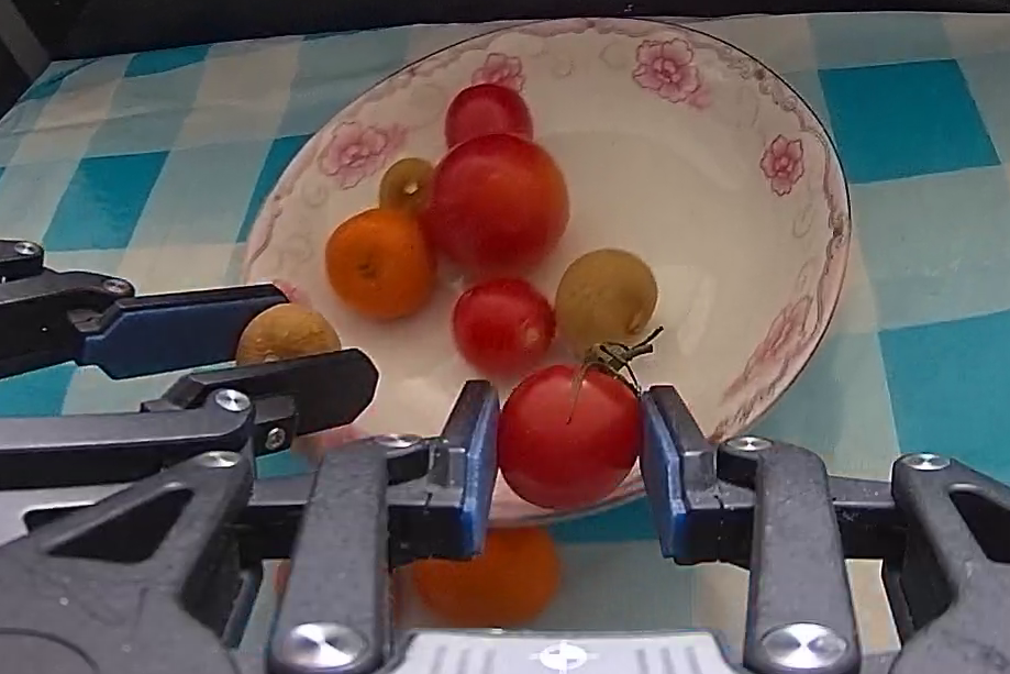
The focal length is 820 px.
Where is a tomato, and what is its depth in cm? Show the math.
Location: (568, 437)
Edges: (569, 365), (569, 508)
Apparent size = 508 − 365 = 143 px
True size ≈ 2.5 cm
Distance = focal length × true size / apparent size = 820 × 2.5 / 143 = 14.3 cm
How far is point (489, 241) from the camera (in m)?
0.229
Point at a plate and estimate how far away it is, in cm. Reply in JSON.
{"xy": [786, 154], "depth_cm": 23.4}
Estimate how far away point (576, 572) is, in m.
0.194
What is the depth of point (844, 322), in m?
0.223
